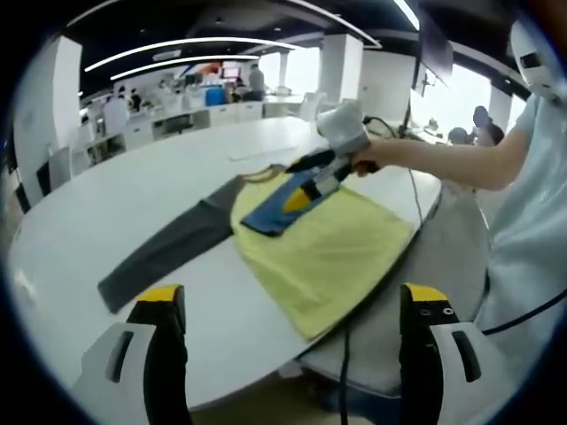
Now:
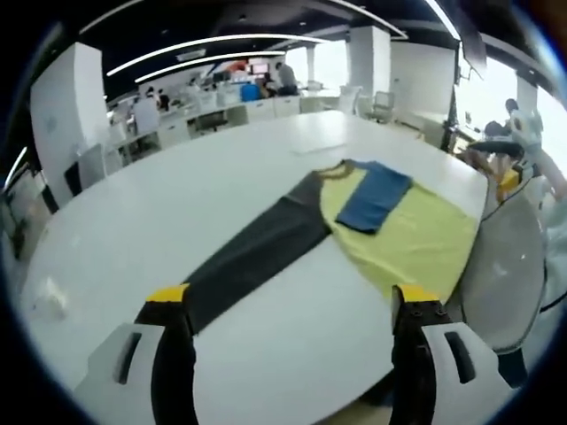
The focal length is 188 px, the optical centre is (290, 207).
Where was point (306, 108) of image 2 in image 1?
[269, 114]
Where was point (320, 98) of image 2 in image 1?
[283, 104]
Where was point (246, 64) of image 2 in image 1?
[220, 67]
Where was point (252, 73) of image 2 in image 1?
[222, 76]
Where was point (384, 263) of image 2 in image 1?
[276, 265]
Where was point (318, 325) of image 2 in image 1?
[201, 315]
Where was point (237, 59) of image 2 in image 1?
[212, 62]
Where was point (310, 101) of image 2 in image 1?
[274, 107]
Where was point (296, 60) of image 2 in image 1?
[268, 65]
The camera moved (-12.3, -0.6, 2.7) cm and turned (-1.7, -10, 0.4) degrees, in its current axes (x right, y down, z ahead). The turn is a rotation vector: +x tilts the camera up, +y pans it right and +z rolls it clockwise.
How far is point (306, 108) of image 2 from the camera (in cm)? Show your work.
Same point in image 1: (269, 114)
Lens distortion: too large to triangulate
Depth: about 284.4 cm
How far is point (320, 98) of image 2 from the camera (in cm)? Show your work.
Same point in image 1: (283, 104)
Lens distortion: too large to triangulate
Depth: about 268.1 cm
